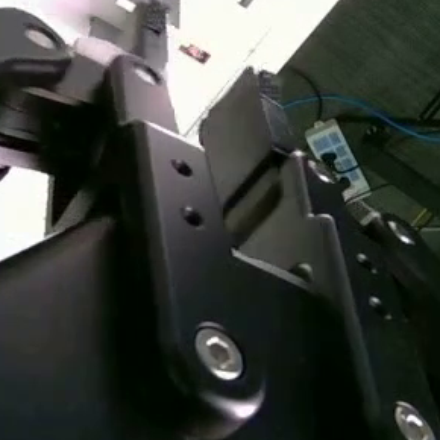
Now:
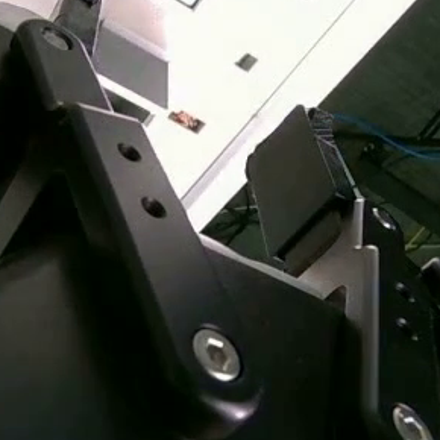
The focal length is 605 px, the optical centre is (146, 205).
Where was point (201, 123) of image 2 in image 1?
[207, 55]
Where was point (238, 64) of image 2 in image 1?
[240, 3]
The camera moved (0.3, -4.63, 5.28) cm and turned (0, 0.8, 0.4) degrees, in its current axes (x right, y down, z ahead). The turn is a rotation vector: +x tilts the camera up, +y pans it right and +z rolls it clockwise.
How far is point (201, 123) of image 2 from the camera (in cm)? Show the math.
Match in image 1: (207, 55)
Lens distortion: small
Without the rotation = (207, 55) rotated by (0, -0.8, -0.4) degrees = (197, 55)
Shift in y = 55 - 123 = -68 px
Pixels from centre = 55 - 205 = -150 px
Depth = (focal length × move down - pixels from centre × move ahead) / shift = (605 × (-4.63) - (-150) × 5.28) / (-68) = (-2801.15 - (-792)) / (-68) = -2009.15 / (-68) = 29.5 cm
